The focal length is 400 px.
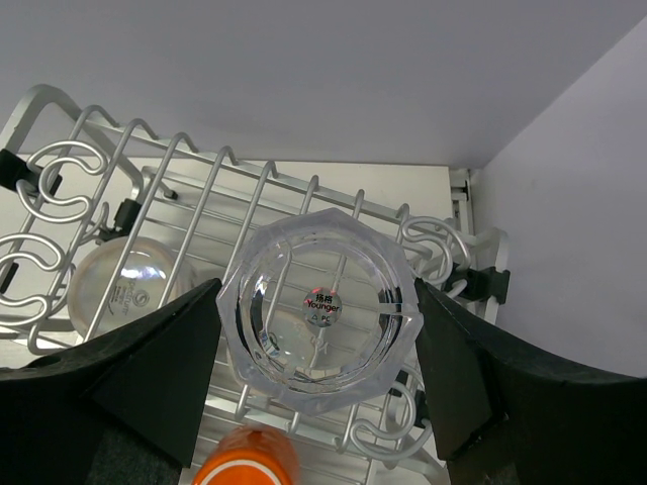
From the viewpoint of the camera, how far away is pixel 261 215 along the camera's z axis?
474mm

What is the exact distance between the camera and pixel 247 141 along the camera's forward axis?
45.2 cm

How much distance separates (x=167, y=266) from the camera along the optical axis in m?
0.293

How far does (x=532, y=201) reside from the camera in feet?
1.319

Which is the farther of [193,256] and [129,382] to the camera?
[193,256]

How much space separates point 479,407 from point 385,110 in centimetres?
34.7

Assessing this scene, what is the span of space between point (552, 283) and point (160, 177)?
1.130ft

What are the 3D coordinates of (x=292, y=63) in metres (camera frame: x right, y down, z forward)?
(-0.032, -0.144, 0.320)

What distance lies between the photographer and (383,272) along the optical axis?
0.451ft

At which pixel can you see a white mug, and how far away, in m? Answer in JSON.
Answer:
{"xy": [126, 284], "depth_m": 0.291}

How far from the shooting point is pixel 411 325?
5.13 inches

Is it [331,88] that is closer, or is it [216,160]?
[216,160]

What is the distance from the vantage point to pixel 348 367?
0.132m

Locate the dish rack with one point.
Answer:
(202,172)

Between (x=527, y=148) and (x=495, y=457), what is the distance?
403mm

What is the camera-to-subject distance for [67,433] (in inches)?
2.48

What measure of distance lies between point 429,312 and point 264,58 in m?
0.268

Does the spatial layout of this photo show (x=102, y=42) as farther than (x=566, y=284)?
No

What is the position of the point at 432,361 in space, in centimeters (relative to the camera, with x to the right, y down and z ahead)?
(3.0, 3.6, 12.0)
